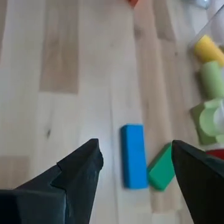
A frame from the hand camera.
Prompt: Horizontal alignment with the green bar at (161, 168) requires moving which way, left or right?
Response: right

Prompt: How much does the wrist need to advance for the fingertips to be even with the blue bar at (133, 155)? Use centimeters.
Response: 10.9

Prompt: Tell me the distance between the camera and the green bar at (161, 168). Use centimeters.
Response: 24.5

